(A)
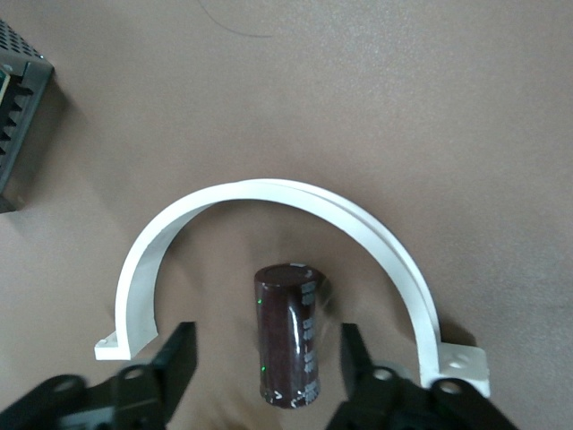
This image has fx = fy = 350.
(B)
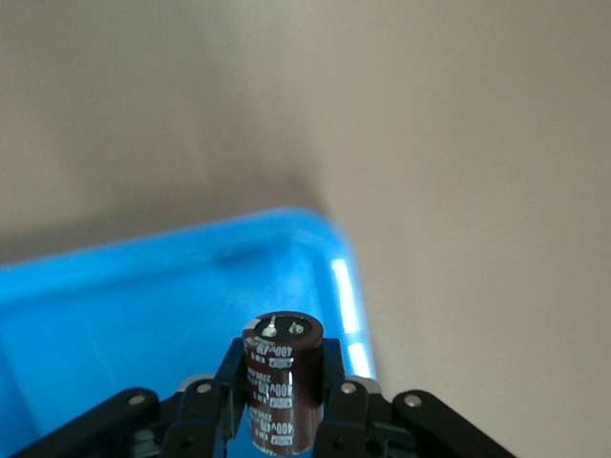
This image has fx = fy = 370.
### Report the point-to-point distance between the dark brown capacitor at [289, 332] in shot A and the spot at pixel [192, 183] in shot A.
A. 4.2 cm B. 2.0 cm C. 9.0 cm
C

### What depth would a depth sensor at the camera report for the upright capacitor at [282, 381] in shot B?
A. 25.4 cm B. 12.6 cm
B

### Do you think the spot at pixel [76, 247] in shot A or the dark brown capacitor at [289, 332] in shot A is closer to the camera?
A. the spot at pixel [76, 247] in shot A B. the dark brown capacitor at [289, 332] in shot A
B

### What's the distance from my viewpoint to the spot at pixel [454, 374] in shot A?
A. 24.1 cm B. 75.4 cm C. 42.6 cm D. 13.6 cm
D

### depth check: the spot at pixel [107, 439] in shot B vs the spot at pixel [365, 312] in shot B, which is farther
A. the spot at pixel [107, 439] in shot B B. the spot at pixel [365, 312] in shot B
B

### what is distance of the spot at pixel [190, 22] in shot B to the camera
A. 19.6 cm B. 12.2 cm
A

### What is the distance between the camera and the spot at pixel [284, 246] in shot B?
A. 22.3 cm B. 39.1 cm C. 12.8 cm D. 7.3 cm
A

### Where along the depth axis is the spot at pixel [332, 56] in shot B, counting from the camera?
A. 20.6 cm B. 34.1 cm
A

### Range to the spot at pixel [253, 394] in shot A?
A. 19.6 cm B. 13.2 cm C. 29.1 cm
A

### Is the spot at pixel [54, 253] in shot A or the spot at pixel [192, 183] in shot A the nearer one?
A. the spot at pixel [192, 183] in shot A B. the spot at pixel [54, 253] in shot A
A

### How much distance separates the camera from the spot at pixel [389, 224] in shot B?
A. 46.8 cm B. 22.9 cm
B

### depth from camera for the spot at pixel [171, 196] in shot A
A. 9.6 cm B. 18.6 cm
B

